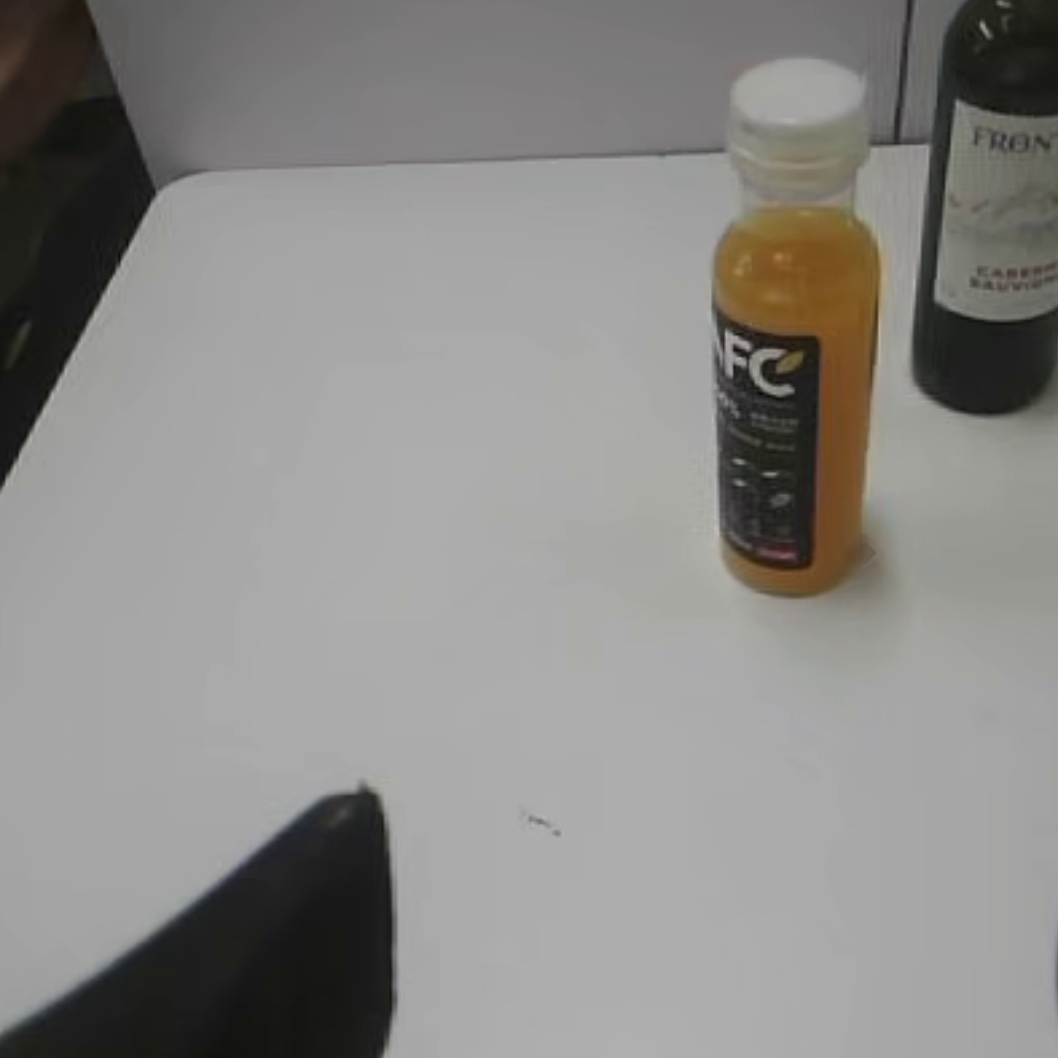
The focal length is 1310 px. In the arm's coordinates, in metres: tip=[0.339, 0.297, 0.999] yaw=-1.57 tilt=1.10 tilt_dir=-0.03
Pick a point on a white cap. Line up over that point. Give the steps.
White cap: pixel (798, 114)
Spot straight below the gripper: below the picture
Offset right in the picture ≈ 0.026 m
Offset up in the picture ≈ 0.262 m
Picture right, in the arm's axes = (cos(yaw), sin(yaw)) = (cos(-1.57), sin(-1.57)) = (0.001, -1.000)
Picture up, in the arm's axes = (-sin(yaw), cos(yaw)) = (1.000, 0.001)
Move = offset right · picture right + offset up · picture up = 0.026 · (0.001, -1.000) + 0.262 · (1.000, 0.001) = (0.262, -0.026) m
New position = tip + move = (0.339, 0.297) + (0.262, -0.026) = (0.601, 0.271) m
Length of the move = √(0.262² + (-0.026)²) = 0.263 m
Lined up before moving (within 0.02 m)? 0.263 ≥ 0.02, so no
